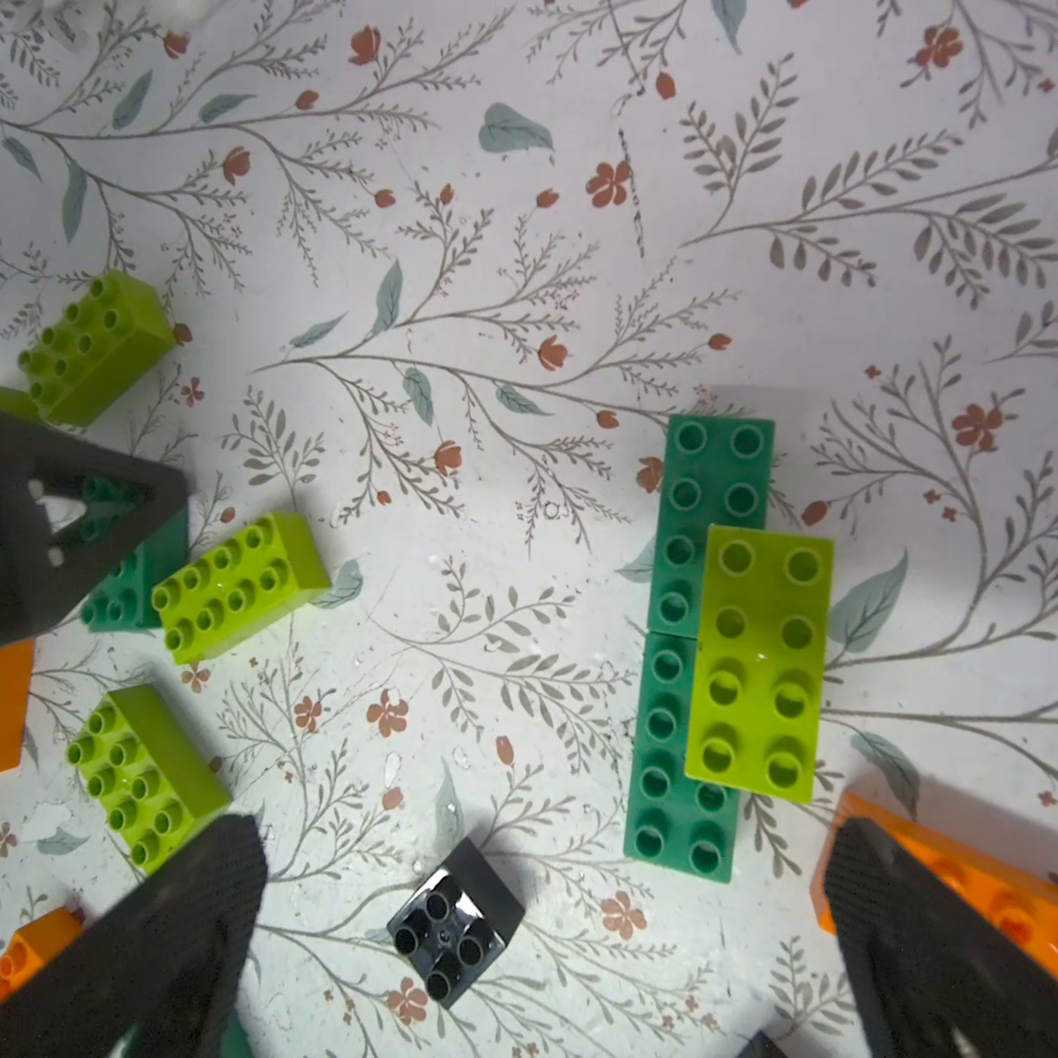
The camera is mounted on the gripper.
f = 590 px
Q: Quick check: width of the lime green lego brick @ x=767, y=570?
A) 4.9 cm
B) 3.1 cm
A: B) 3.1 cm
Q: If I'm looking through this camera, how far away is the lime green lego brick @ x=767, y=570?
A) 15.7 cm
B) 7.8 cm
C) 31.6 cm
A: A) 15.7 cm
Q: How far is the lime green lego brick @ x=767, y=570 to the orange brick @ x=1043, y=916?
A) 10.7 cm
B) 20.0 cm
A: A) 10.7 cm
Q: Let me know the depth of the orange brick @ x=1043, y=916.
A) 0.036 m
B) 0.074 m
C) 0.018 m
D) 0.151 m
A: D) 0.151 m
